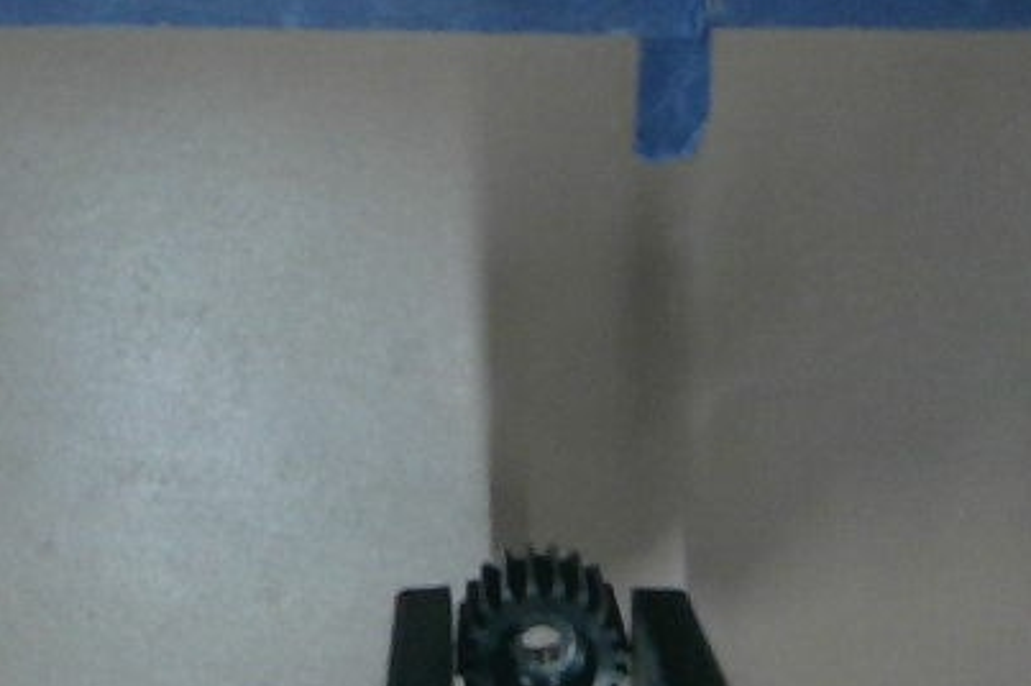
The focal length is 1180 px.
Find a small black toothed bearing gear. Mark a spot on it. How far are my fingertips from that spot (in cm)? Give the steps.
Where the fingertips would meet: at (543, 672), depth: about 16.0 cm
Small black toothed bearing gear: at (541, 625), depth: about 15.0 cm
Ahead = object depth - fingertip depth = 15.0 - 16.0 = -1.0 cm
Right of the fingertips: about -0.1 cm
Down from the fingertips: about -0.9 cm
Distance = sqrt(ahead^2 + right^2 + down^2) = sqrt((-1.0)^2 + (-0.1)^2 + (-0.9)^2) = 1.3 cm
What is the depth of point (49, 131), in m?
0.170
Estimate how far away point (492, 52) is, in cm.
16.1
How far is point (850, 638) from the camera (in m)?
0.171
